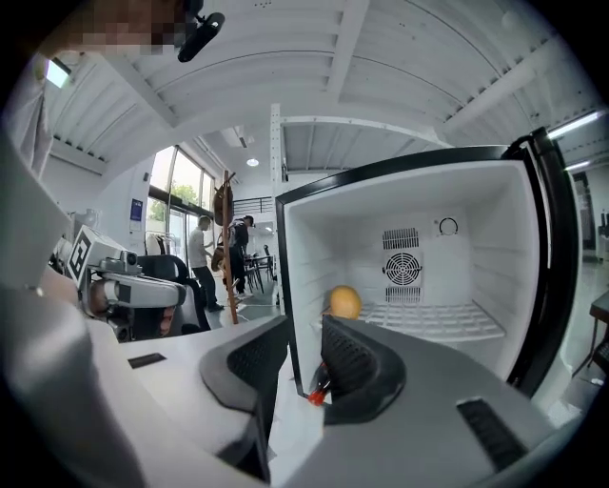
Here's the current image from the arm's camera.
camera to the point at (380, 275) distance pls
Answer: 346mm
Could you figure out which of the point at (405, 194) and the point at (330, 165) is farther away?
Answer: the point at (330, 165)
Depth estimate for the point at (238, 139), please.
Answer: 3698mm
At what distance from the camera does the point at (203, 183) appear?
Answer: 4512mm
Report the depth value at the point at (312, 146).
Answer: 893mm
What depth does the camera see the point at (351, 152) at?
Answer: 971mm
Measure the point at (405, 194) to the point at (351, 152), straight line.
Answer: 1015mm
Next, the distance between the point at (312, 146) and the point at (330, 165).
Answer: 319mm
